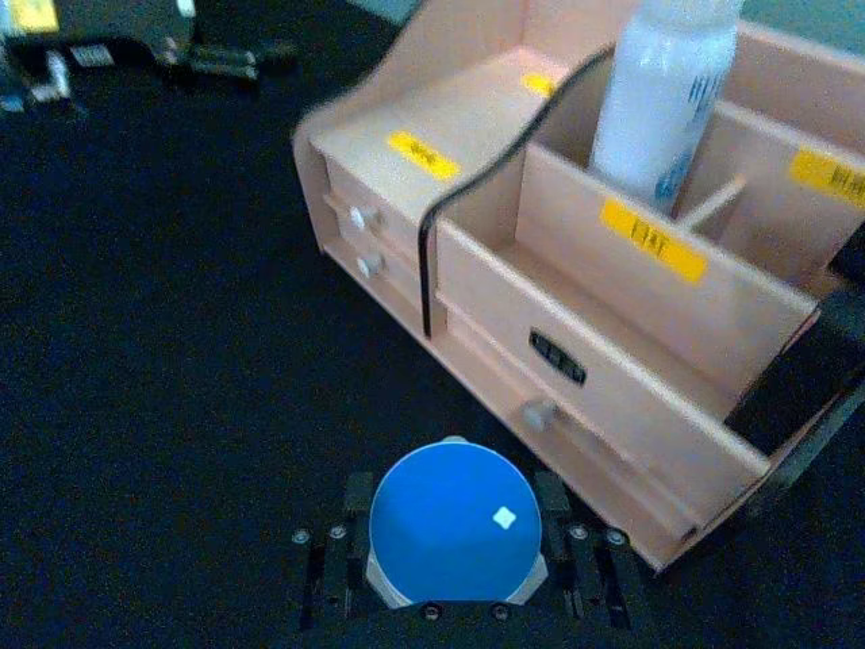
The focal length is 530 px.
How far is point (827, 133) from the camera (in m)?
0.249
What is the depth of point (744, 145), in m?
0.230
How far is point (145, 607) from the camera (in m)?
0.229
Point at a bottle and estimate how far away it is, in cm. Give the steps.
Pixel: (677, 43)
Endpoints: (612, 71), (711, 109)
Span in pixels = sqrt((711 - 612)^2 + (109 - 71)^2) = 106 px
Actual span ≈ 4.2 cm
Depth = focal length * actual span / span in pixels = 530 * 4.2 / 106 = 21.0 cm
